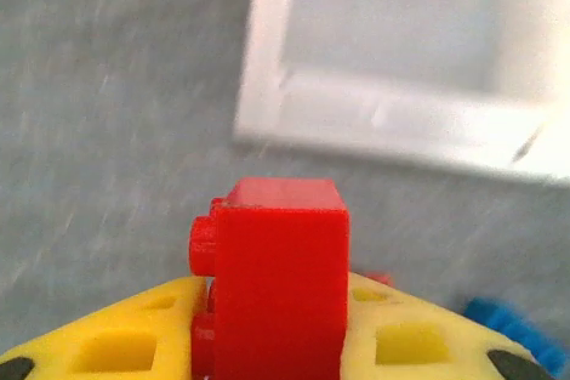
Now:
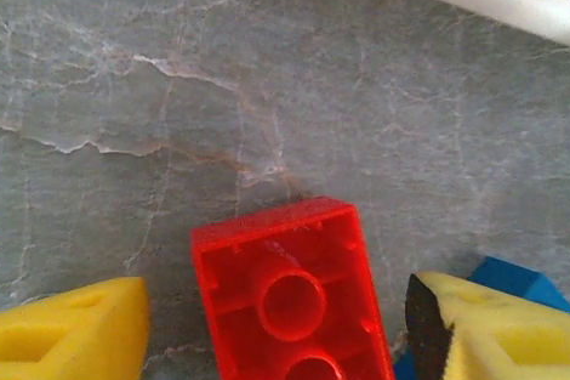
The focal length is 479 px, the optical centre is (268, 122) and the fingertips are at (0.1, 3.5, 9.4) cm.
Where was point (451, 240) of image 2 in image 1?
[450, 287]
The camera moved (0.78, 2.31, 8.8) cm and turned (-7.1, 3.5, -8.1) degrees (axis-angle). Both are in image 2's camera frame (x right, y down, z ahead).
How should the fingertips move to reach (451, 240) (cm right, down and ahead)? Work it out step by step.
In image 1: (450, 287)
Lens distortion: small
With the camera's turn undone = (450, 287) rotated by (7.1, -3.5, 8.1) degrees = (392, 241)
Parallax in x = 392 - 451 = -59 px
Pixels from centre = 392 - 268 = 124 px
Depth = (focal length * move right - pixels from centre * move ahead) / parallax = (479 * 0.78 - 124 * 8.8) / (-59) = (373.62 - 1091.2) / (-59) = -717.58 / (-59) = 12.2 cm
Right of the camera = (x - centre x) * depth / focal length = (451 - 268) * 12.2 / 479 = 4.7 cm
Down from the camera = (y - centre y) * depth / focal length = (240 - 122) * 12.2 / 479 = 3.0 cm
Offset = (right, down, depth) - fingertips = (4.7, 3.0, 12.2) - (0.1, 3.5, 9.4) = (4.6, -0.5, 2.8) cm
Between the fingers? no
